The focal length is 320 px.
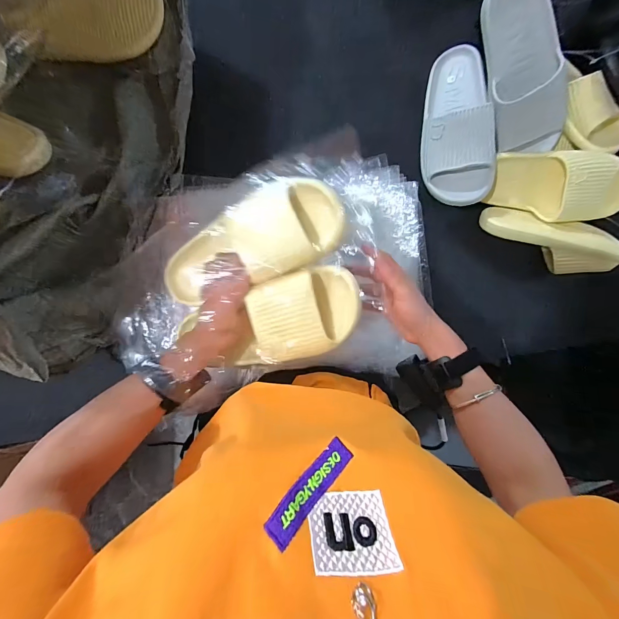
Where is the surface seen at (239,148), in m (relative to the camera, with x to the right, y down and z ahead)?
(-0.123, -0.283, 0.556)

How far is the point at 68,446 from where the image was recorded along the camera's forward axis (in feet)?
0.906

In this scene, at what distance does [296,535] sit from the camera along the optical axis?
0.508 feet

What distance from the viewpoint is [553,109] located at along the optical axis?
0.499m

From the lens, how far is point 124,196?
466 millimetres

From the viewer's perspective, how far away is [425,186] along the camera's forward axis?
562 mm

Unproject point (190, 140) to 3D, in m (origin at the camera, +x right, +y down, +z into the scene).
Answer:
(-0.193, -0.275, 0.514)

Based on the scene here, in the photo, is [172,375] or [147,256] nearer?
[172,375]

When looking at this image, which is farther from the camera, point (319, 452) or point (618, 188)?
point (618, 188)

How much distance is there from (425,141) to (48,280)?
62.1 cm

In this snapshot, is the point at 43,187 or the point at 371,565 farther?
the point at 43,187

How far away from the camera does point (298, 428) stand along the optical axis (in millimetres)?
216

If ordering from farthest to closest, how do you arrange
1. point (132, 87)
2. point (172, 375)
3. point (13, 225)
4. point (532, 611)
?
1. point (132, 87)
2. point (13, 225)
3. point (172, 375)
4. point (532, 611)

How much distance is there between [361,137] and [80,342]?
576mm

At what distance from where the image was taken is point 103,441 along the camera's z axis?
11.57 inches

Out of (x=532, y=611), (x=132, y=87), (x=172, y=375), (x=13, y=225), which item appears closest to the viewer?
(x=532, y=611)

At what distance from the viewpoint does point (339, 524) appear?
0.162m

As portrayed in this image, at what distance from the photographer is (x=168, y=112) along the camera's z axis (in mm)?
494

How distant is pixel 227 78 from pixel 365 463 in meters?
0.601

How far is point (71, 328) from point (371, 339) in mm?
446

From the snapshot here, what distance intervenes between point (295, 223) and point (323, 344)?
14.1 centimetres

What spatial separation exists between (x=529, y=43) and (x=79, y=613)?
786 mm

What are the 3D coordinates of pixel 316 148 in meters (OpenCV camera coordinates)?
(0.013, -0.300, 0.589)
